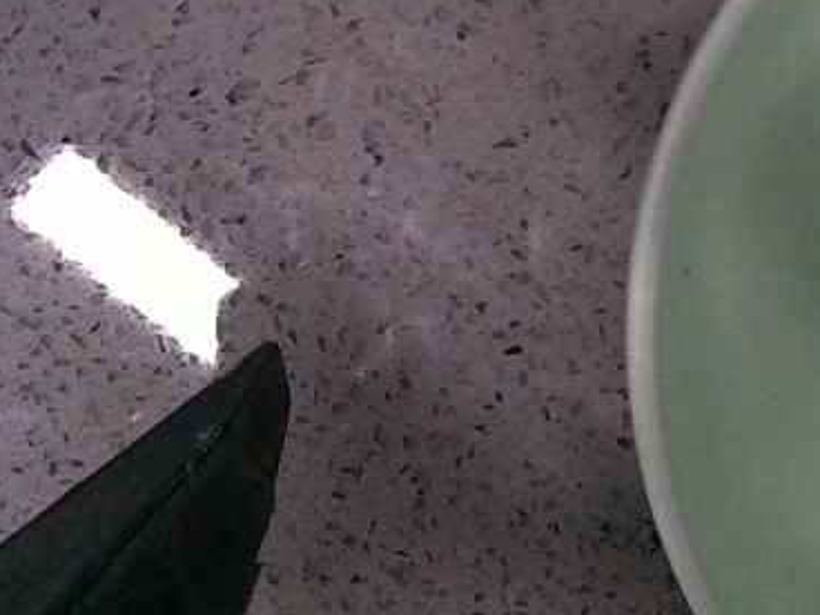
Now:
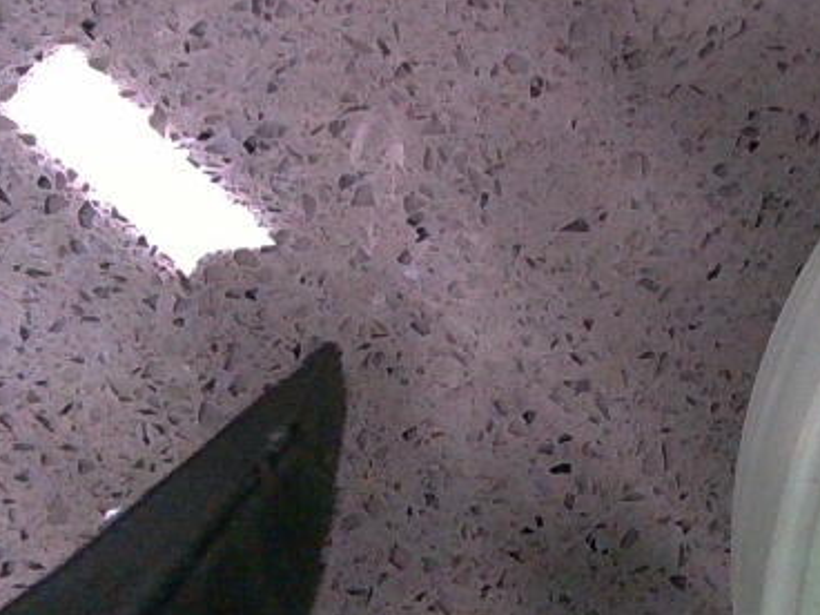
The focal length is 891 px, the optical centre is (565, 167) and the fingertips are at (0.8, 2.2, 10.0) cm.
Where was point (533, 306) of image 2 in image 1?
[476, 212]
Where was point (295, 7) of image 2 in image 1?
out of view
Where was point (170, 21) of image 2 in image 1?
[160, 2]
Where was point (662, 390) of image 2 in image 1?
[593, 276]
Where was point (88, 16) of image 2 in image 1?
[94, 4]
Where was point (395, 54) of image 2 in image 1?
[344, 14]
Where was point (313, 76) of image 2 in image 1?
[278, 37]
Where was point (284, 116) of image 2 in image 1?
[257, 72]
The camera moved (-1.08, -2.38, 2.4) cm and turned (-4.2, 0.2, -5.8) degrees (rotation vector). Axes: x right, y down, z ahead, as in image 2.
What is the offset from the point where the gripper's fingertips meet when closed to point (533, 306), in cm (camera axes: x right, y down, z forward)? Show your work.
Match in image 1: (476, 212)
Lens distortion: small
Without the rotation = (476, 212) rotated by (4.2, -0.2, 5.8) degrees = (472, 137)
Shift in y = 137 - 306 = -169 px
Pixels from centre = 137 - 167 = -30 px
Depth = (focal length * move down - pixels from centre * move ahead) / shift = (891 * (-2.38) - (-30) * 2.4) / (-169) = (-2120.58 - (-72)) / (-169) = -2048.58 / (-169) = 12.1 cm
Right of the camera = (x - centre x) * depth / focal length = (533 - 565) * 12.1 / 891 = -0.4 cm
Down from the camera = (y - centre y) * depth / focal length = (306 - 167) * 12.1 / 891 = 1.9 cm
Offset = (right, down, depth) - fingertips = (-0.4, 1.9, 12.1) - (0.8, 2.2, 10.0) = (-1.2, -0.3, 2.1) cm
Would closing now pinch that exact spot? no
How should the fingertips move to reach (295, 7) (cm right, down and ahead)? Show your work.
Match in image 1: out of view, so can't triangulate
Estimated depth ~ 11.5 cm
Right of the camera = (x - centre x) * depth / focal length = (295 - 565) * 11.5 / 891 = -3.5 cm
Down from the camera = (y - centre y) * depth / focal length = (7 - 167) * 11.5 / 891 = -2.1 cm
Offset = (right, down, depth) - fingertips = (-3.5, -2.1, 11.5) - (0.8, 2.2, 10.0) = (-4.3, -4.3, 1.5) cm
Would closing now pinch that exact spot? no
